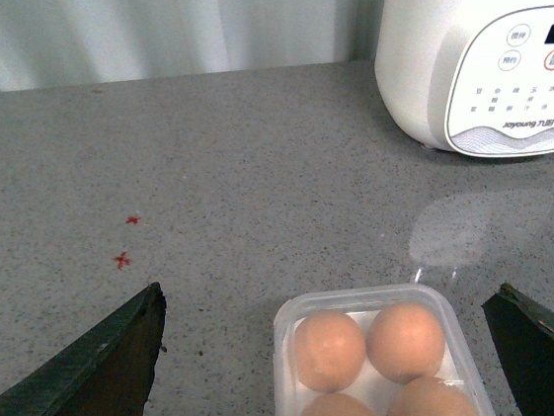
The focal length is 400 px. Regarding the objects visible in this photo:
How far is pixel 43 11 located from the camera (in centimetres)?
51.2

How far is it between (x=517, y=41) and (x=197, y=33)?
1.302 ft

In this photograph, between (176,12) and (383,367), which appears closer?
(383,367)

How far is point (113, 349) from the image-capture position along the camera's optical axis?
74mm

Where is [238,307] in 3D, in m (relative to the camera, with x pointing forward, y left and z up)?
(0.287, 0.028, -0.073)

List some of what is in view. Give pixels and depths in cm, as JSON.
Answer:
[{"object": "box", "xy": [377, 391], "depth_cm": 20.6}]

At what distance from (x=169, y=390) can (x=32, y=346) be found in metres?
0.109

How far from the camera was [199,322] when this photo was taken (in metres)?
0.280

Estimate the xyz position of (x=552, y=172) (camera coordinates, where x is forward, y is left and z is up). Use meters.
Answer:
(0.377, -0.272, 0.035)

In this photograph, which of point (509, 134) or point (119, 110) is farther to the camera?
point (119, 110)

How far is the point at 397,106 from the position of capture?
0.400m

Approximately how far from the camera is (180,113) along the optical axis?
0.497 meters

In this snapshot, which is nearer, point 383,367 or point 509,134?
point 383,367

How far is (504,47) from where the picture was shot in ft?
0.970

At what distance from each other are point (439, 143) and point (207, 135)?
250 mm

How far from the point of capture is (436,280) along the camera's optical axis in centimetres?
29.5

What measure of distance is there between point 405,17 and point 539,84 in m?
0.128

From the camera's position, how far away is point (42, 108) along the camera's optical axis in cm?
53.0
